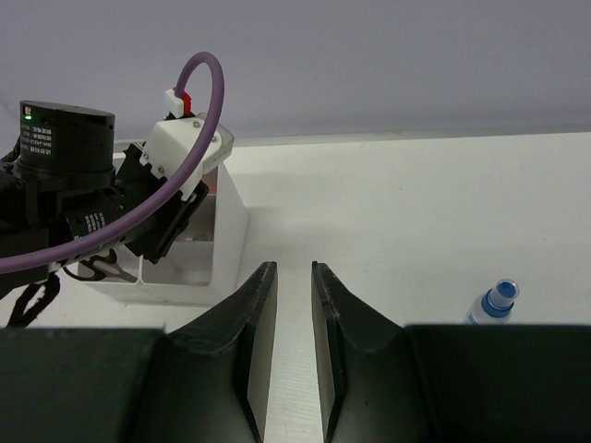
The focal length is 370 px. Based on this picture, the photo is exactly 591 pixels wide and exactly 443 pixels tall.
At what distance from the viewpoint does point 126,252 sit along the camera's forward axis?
0.478 meters

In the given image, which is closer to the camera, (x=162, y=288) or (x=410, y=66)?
(x=162, y=288)

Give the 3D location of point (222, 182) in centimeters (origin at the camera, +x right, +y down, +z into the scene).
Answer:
(-8.4, -4.5, 43.6)

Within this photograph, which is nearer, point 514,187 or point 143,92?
point 514,187

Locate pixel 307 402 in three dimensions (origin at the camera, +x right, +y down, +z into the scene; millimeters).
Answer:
(16, 198, 392)

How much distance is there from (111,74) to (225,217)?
1.044ft

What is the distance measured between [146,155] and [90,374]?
1.065ft

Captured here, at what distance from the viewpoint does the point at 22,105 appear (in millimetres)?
228

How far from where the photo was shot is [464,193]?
0.479 m

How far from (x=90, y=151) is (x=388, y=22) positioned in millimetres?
361

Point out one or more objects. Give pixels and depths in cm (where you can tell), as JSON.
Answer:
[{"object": "blue-capped bottle", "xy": [498, 301], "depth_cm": 29.5}, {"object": "purple cable", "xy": [217, 90]}]

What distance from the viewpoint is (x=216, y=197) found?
1.407ft

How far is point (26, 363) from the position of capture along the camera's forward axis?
0.105 feet

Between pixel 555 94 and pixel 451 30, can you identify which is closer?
pixel 451 30

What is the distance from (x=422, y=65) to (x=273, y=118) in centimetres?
24.0

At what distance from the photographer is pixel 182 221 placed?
0.359m

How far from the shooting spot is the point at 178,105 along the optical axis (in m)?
0.311

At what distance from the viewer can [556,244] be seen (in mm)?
420
